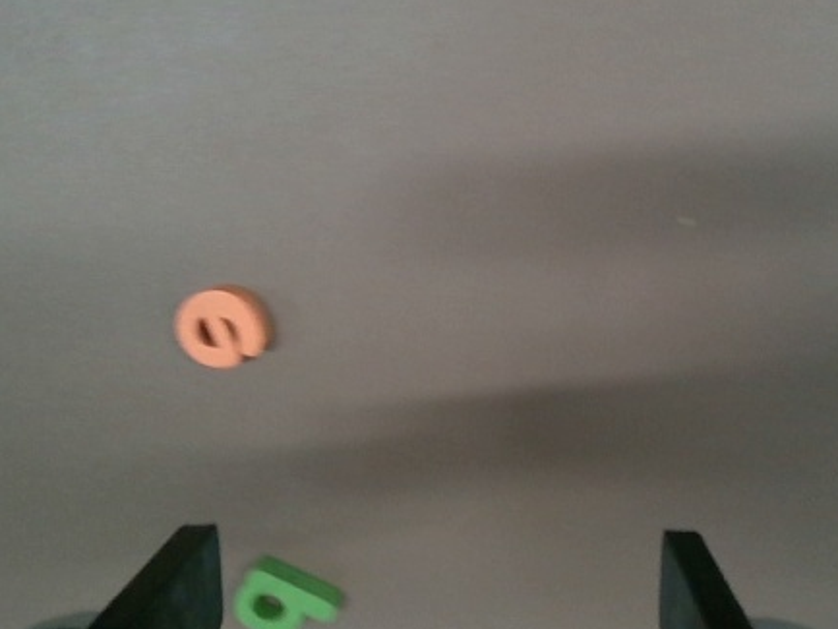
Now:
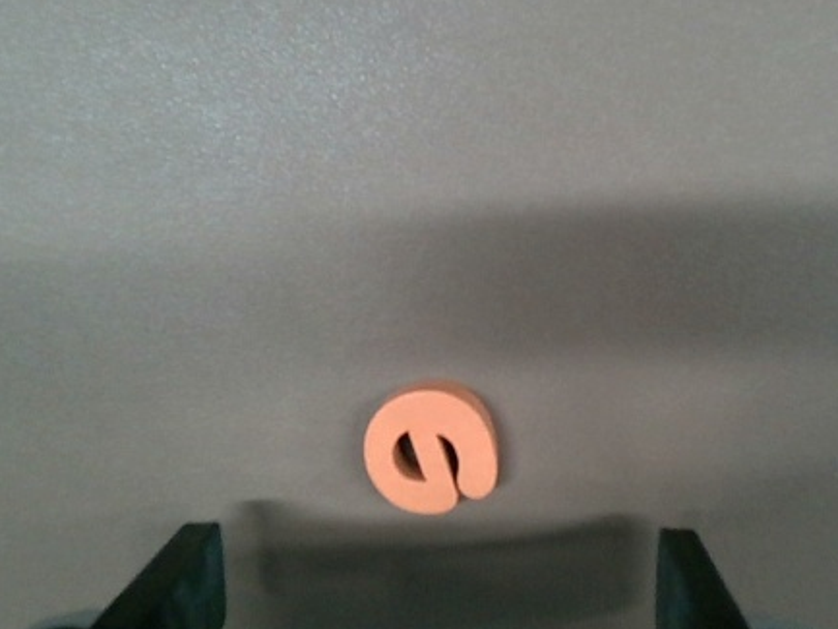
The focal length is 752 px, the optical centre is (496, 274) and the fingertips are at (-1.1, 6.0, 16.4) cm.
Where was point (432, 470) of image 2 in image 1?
[221, 340]
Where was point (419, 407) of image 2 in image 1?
[207, 301]
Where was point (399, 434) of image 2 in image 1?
[197, 320]
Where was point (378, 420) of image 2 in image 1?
[183, 311]
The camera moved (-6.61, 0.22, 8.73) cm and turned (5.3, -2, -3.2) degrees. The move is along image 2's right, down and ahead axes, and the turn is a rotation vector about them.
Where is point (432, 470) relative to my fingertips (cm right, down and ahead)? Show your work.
In image 1: (221, 340)
Lens distortion: small
Without the rotation = (221, 340) rotated by (-5.3, 2, 3.2) degrees = (242, 395)
Shift in x = 242 − 432 = -190 px
Pixels from centre = 242 − 496 = -254 px
Depth = (focal length × move right − pixels from centre × move ahead) ÷ shift = (752 × (-6.61) − (-254) × 8.73) ÷ (-190) = (-4970.72 − (-2217.42)) ÷ (-190) = -2753.3 ÷ (-190) = 14.5 cm
Right of the camera = (x − centre x) × depth ÷ focal length = (432 − 496) × 14.5 ÷ 752 = -1.2 cm
Down from the camera = (y − centre y) × depth ÷ focal length = (470 − 274) × 14.5 ÷ 752 = 3.8 cm
From the fingertips = (right, down, depth) − fingertips = (-1.2, 3.8, 14.5) − (-1.1, 6.0, 16.4) = (-0.1, -2.2, -1.9) cm
Would the fingertips close on that exact spot? no
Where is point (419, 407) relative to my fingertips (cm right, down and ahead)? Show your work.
In image 1: (207, 301)
Lens distortion: small
Without the rotation = (207, 301) rotated by (-5.3, 2, 3.2) degrees = (232, 355)
Shift in x = 232 − 419 = -187 px
Pixels from centre = 232 − 496 = -264 px
Depth = (focal length × move right − pixels from centre × move ahead) ÷ shift = (752 × (-6.61) − (-264) × 8.73) ÷ (-187) = (-4970.72 − (-2304.72)) ÷ (-187) = -2666 ÷ (-187) = 14.3 cm
Right of the camera = (x − centre x) × depth ÷ focal length = (419 − 496) × 14.3 ÷ 752 = -1.5 cm
Down from the camera = (y − centre y) × depth ÷ focal length = (407 − 274) × 14.3 ÷ 752 = 2.5 cm
From the fingertips = (right, down, depth) − fingertips = (-1.5, 2.5, 14.3) − (-1.1, 6.0, 16.4) = (-0.4, -3.5, -2.1) cm
Would the fingertips close on that exact spot? no
